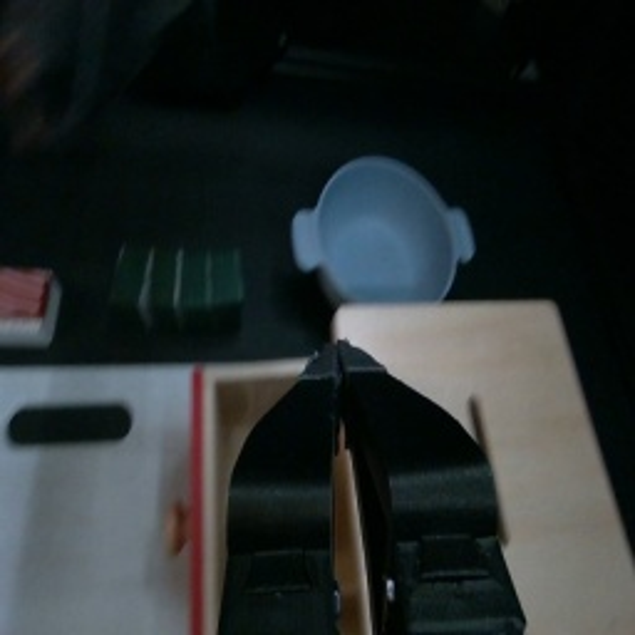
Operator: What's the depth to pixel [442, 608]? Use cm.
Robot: 6.4 centimetres
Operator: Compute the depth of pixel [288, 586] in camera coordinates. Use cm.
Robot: 6.7 centimetres
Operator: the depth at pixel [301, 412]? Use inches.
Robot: 3.7 inches
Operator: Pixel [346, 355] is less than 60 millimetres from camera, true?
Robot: no
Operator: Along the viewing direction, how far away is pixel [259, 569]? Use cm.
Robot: 6.9 centimetres
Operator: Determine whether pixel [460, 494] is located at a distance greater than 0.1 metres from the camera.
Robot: no
